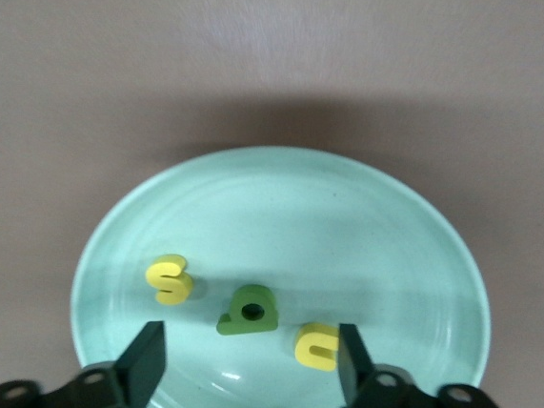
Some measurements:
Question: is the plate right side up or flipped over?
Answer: it's right side up, with things resting on it.

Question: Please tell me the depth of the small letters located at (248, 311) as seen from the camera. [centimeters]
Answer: 19.4

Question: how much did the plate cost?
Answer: i can't tell its price from a photo.

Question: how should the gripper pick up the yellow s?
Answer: gently, pinching it by its sides

